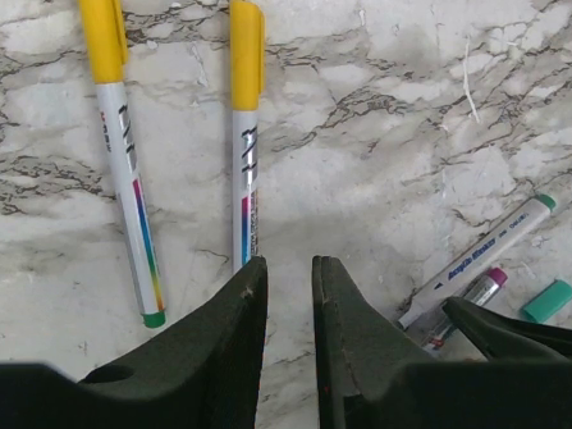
If a wipe transition reveals the image starting from the right edge, is the gripper revealed before or after the teal cap at (558,293)?
a. before
b. after
Answer:
b
For someone facing the lens head-on, which arm, left or right, would have to reach across their body to touch the teal cap at (558,293)?
a. left
b. right
Answer:
b
